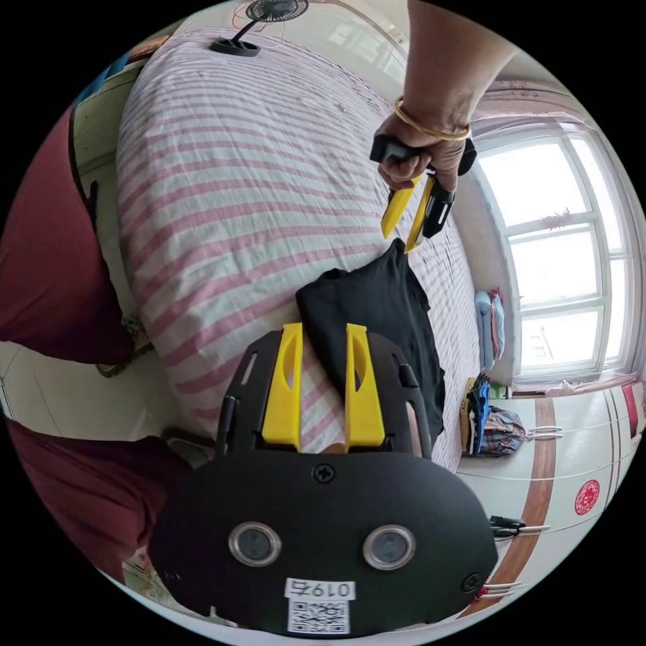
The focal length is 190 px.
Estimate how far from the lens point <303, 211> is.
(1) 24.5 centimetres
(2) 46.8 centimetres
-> (1)
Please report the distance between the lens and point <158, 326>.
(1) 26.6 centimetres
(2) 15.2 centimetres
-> (2)
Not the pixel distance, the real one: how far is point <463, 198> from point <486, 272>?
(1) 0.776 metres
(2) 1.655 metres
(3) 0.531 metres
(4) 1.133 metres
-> (1)
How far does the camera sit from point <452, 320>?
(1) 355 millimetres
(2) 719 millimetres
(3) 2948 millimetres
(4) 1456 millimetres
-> (2)
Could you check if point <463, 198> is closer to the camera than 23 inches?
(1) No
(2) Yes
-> (1)
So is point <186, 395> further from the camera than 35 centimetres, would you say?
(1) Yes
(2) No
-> (2)
